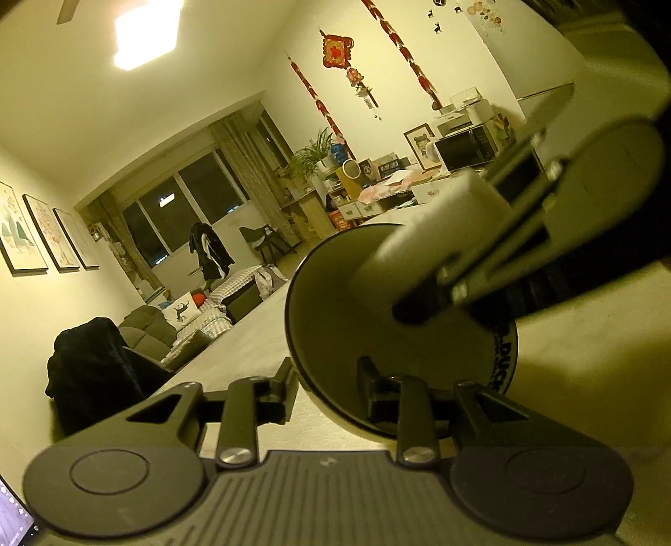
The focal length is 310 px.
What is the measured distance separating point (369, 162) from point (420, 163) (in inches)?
32.80

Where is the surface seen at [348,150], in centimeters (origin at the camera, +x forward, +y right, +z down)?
(367.5, 25.6, -179.3)

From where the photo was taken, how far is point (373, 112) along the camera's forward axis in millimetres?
2892

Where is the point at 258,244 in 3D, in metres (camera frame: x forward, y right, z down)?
(5.062, -1.151, -0.783)

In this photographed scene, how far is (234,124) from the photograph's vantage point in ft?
16.768

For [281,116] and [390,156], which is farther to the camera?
[281,116]

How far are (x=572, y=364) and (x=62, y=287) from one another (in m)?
2.614

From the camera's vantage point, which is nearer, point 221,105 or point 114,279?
point 114,279

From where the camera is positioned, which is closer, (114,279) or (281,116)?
(114,279)

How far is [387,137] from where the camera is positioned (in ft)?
9.811

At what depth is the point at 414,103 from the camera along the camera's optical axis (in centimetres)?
239.8

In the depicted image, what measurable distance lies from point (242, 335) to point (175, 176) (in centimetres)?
552.7

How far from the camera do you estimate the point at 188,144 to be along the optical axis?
4873 mm

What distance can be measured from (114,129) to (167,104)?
815 millimetres

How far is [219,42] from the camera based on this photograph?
8.520 feet

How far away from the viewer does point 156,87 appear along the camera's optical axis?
8.934 feet

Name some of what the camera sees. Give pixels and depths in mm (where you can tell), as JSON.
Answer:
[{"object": "white sponge block", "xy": [419, 235]}, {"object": "pale marble table", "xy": [251, 336], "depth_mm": 447}, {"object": "dark bowl", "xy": [335, 336]}]

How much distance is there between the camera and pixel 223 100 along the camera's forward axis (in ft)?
12.543
